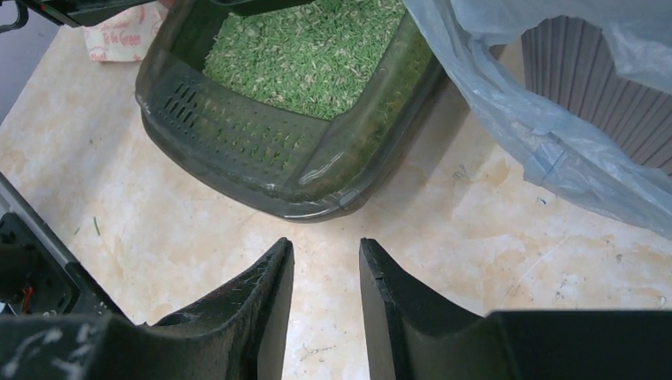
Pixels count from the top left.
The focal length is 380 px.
What distance separates pixel <171, 287> from the camera? Answer: It's roughly 363mm from the lens.
Out of pixel <623, 209> and pixel <150, 186>, which is closer in? Answer: Pixel <623, 209> is the nearer one.
Need depth of pixel <536, 259> from the camera. Answer: Maybe 246mm.
What's the camera's distance to pixel <72, 243>? Answer: Estimated at 440mm.
Work out how far pixel <72, 243> is from pixel <150, 186>. Answer: ~128mm
What's the depth to pixel <396, 14>? Answer: The camera is 331mm from pixel <396, 14>.
How far is pixel <536, 259> to pixel <118, 181>? Answer: Approximately 428mm.
Camera distance of pixel <118, 181>? Answer: Looks like 436mm.
